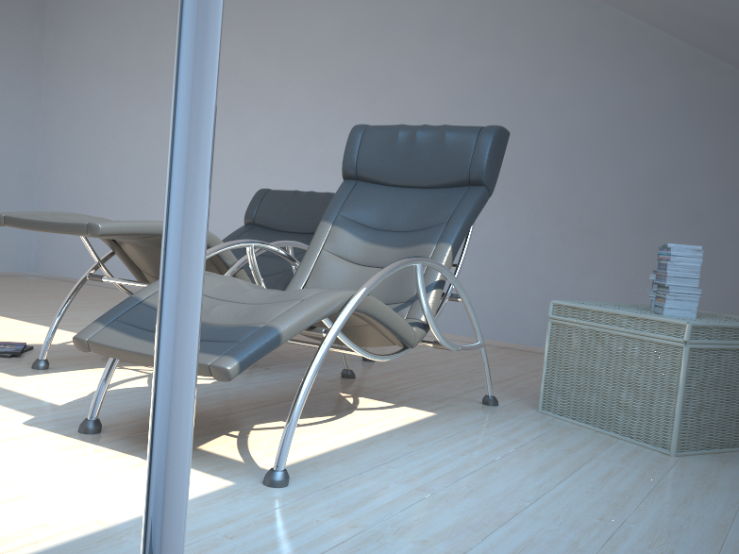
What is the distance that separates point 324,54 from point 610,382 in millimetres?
4236

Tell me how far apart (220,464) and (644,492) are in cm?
133

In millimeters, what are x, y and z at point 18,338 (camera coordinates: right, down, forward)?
(-1930, 336, 4502)

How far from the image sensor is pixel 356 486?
243 centimetres

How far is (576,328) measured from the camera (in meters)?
3.66

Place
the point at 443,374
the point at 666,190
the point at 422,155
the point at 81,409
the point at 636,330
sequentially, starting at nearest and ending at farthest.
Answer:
the point at 81,409 → the point at 636,330 → the point at 422,155 → the point at 443,374 → the point at 666,190

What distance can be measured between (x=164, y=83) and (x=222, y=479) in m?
5.96

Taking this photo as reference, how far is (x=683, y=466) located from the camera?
3.05 m

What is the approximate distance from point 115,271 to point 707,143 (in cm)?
528

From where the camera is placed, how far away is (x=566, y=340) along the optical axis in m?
3.71

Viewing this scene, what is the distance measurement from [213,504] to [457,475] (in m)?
0.85

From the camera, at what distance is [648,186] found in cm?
562

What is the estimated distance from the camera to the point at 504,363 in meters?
5.27

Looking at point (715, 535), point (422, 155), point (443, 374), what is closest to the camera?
point (715, 535)

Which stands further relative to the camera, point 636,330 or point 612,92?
point 612,92

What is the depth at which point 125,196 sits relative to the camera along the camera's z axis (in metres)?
7.89

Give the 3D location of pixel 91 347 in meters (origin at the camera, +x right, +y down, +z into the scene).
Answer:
(-0.85, 0.22, 2.50)

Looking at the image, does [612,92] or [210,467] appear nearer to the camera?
[210,467]

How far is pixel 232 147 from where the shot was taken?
7.27m

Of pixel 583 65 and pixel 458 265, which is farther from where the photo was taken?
pixel 583 65

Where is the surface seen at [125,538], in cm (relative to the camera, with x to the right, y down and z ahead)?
(-55, 60, 186)

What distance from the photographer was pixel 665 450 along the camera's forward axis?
3223mm

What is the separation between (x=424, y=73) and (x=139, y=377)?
3.63 meters
